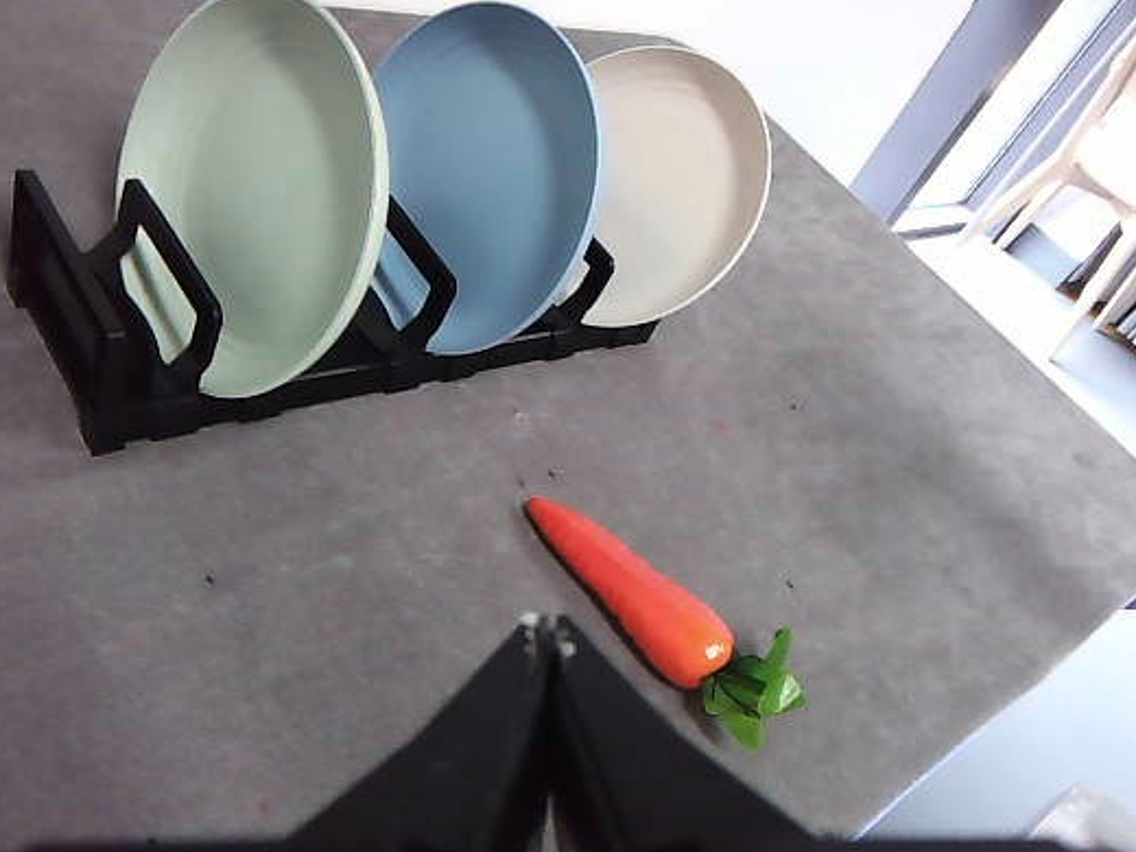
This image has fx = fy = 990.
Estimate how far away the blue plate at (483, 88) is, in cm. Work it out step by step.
Real size ≈ 19.5 cm
Edges: (473, 4), (519, 328)
Size in pixels = √((519 − 473)² + (328 − 4)²) = 327 px
Depth = focal length × real size ÷ size in pixels = 990 × 19.5 ÷ 327 = 59.0 cm
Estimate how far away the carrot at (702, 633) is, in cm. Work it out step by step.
Real size ≈ 17.9 cm
Edges: (537, 496), (792, 708)
Size in pixels = √((792 − 537)² + (708 − 496)²) = 332 px
Depth = focal length × real size ÷ size in pixels = 990 × 17.9 ÷ 332 = 53.4 cm
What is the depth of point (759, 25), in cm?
132.2
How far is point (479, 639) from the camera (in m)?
0.499
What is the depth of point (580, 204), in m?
0.543
